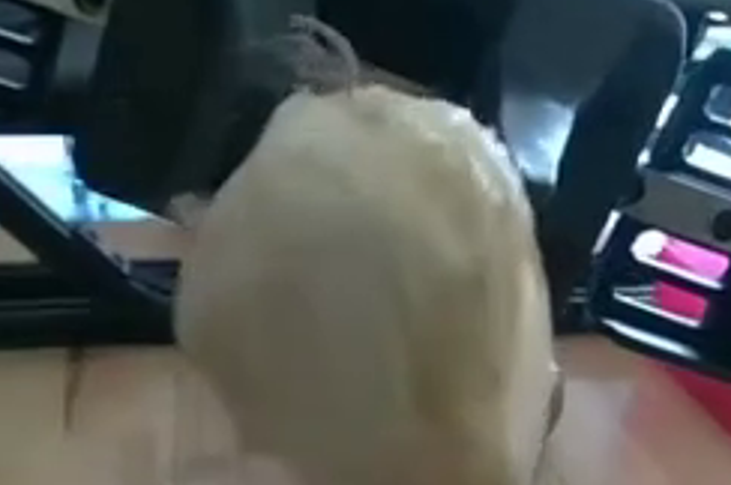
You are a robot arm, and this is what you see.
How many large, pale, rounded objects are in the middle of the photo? Just one.
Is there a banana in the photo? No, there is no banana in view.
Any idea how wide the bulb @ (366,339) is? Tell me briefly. Close to 0.048 m.
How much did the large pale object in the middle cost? The photo can't tell us what the pale object cost.
